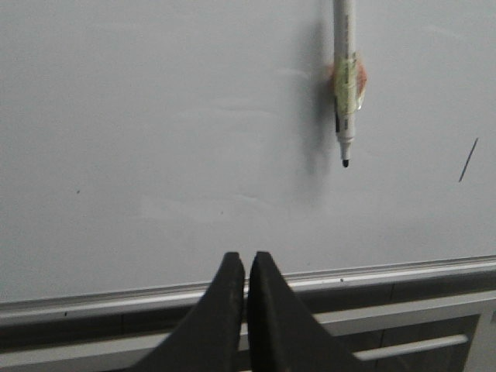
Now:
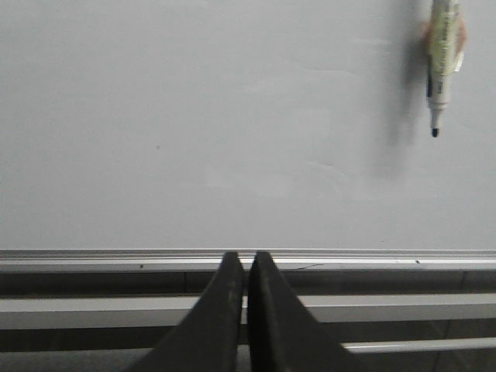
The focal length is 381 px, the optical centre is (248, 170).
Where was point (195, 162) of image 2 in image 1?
[122, 202]
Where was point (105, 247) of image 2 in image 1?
[27, 297]
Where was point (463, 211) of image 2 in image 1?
[376, 231]
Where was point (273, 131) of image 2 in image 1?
[199, 168]
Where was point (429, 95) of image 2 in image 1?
[338, 131]
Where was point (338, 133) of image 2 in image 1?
[261, 167]
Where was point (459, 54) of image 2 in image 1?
[361, 94]
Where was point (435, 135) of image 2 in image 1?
[345, 165]
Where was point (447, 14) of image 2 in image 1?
[347, 61]
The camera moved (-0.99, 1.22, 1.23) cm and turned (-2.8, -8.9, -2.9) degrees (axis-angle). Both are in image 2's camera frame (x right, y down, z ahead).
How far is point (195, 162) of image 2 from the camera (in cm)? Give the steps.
Same point in image 1: (122, 202)
Lens distortion: small
With the camera's turn undone = (122, 202) rotated by (2.8, 8.9, 2.9) degrees = (184, 178)
Parallax in y = 178 - 162 = 16 px
Pixels from centre = 178 - 170 = 8 px
Depth = (focal length × move down - pixels from centre × move ahead) / parallax = (381 × 1.22 - 8 × 1.23) / 16 = (464.82 - 9.84) / 16 = 454.98 / 16 = 28.4 cm
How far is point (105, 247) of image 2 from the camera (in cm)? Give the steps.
Same point in image 1: (27, 297)
Lens distortion: small
With the camera's turn undone = (27, 297) rotated by (2.8, 8.9, 2.9) degrees = (97, 259)
Parallax in y = 259 - 247 = 12 px
Pixels from centre = 259 - 170 = 89 px
Depth = (focal length × move down - pixels from centre × move ahead) / parallax = (381 × 1.22 - 89 × 1.23) / 12 = (464.82 - 109.47) / 12 = 355.35 / 12 = 29.6 cm
